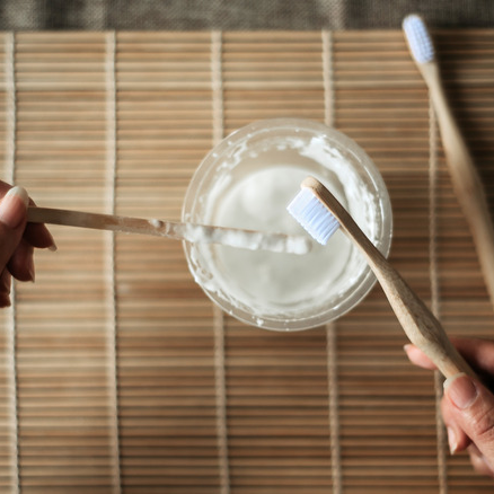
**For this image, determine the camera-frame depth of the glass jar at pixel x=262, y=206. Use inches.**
15.3 inches.

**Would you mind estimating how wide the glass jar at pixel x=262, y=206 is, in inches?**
4.2 inches.

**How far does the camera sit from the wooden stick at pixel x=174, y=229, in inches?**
13.2 inches.

